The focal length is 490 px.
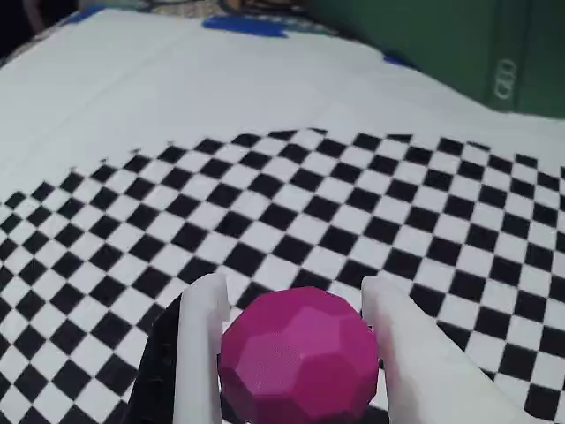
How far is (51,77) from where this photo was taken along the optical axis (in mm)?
461

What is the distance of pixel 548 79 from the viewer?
0.364 metres

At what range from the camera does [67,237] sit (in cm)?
28.5

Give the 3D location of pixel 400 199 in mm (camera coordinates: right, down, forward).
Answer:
(54, -6, 313)

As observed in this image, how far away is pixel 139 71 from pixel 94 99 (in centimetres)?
6.0

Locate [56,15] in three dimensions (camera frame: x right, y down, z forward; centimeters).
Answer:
(-71.1, -52.6, 102.8)

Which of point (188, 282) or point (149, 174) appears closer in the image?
point (188, 282)

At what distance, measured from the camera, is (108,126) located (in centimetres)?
37.6

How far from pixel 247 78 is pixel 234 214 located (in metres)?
0.180

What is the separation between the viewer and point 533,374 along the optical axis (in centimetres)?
21.5

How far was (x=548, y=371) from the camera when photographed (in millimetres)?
215

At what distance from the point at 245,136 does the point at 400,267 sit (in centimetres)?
16.1

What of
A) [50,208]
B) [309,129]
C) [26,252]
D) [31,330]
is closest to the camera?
[31,330]

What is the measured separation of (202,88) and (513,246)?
11.63 inches

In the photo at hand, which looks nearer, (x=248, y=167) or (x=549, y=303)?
(x=549, y=303)

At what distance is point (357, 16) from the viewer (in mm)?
472

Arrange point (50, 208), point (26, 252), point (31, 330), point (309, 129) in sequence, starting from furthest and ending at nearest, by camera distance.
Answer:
point (309, 129)
point (50, 208)
point (26, 252)
point (31, 330)

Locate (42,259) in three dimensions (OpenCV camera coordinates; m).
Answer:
(-0.181, 0.034, 0.269)

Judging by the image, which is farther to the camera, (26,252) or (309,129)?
(309,129)

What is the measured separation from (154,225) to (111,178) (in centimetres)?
6.6

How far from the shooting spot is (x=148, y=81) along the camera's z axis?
0.433 m

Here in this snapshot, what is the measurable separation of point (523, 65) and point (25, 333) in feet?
1.382

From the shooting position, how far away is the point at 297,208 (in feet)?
1.000
